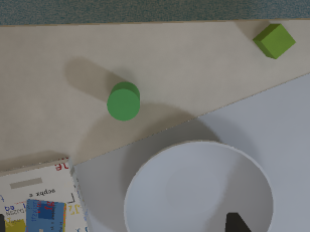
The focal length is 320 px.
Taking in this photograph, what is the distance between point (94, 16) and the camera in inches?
49.60

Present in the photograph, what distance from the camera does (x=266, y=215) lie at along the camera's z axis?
415 mm

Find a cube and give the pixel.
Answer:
(274,40)

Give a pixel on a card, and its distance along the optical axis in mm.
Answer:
[45, 227], 434 mm

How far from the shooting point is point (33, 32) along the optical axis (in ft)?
1.24

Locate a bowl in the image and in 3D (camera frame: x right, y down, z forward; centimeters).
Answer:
(195, 204), at (5.5, 12.2, 45.2)

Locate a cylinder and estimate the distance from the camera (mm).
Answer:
[124,101], 363 mm

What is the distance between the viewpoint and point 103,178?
43.9cm

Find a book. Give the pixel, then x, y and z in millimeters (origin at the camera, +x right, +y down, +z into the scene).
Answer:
(51, 188), at (-139, 96, 418)

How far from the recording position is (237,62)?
401 millimetres

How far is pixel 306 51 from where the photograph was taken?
1.316ft
